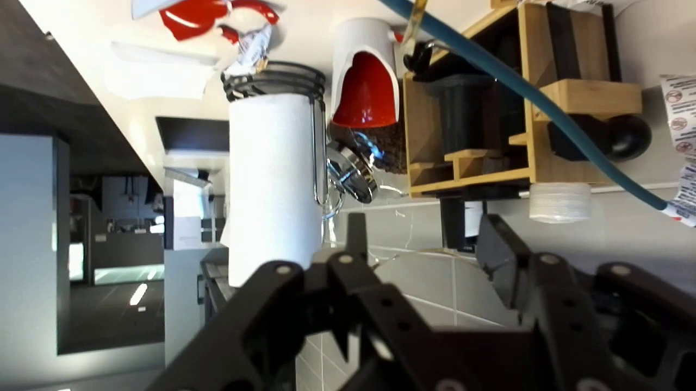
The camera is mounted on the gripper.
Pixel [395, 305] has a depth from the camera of 94 millimeters.
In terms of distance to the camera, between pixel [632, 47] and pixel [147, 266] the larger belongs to pixel [147, 266].
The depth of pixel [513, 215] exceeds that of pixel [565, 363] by 532 millimeters.
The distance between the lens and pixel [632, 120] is 402 millimeters.
